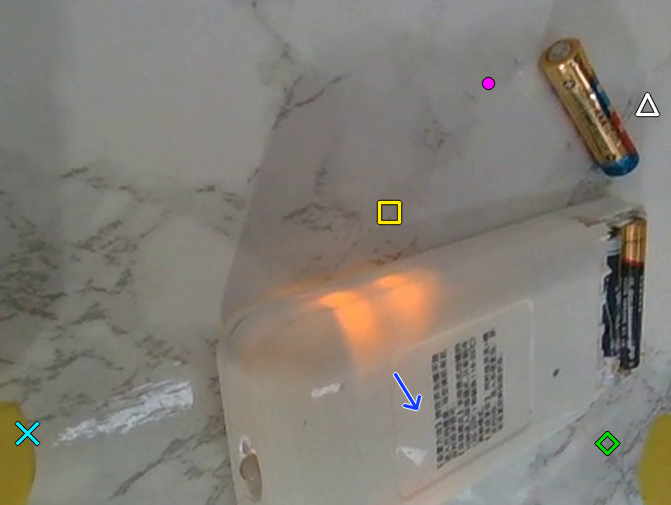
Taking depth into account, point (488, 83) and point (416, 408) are 8 cm apart.
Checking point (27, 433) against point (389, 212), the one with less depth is point (27, 433).
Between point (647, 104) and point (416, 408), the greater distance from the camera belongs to point (647, 104).
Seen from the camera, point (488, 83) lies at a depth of 15 cm.
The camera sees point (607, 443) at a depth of 21 cm.
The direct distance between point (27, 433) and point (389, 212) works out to 8 cm.
